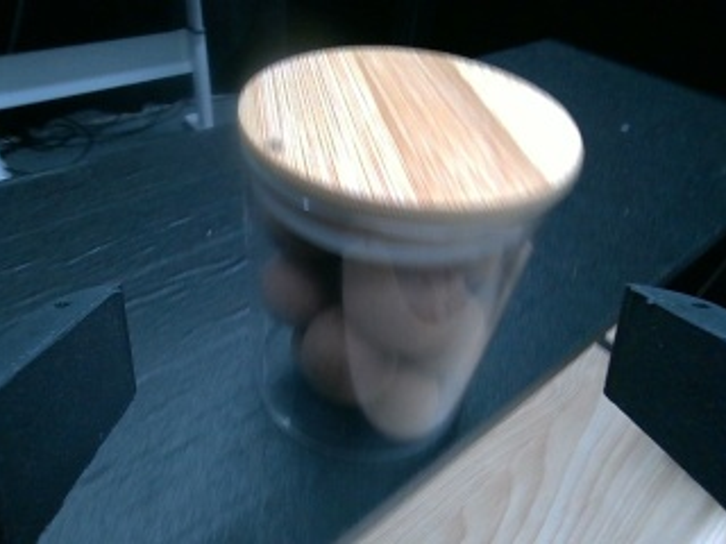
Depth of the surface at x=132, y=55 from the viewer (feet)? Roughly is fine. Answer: about 5 ft
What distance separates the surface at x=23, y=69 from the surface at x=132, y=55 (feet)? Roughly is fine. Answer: about 1 ft
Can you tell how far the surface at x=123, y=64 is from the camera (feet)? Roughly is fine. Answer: about 5 ft
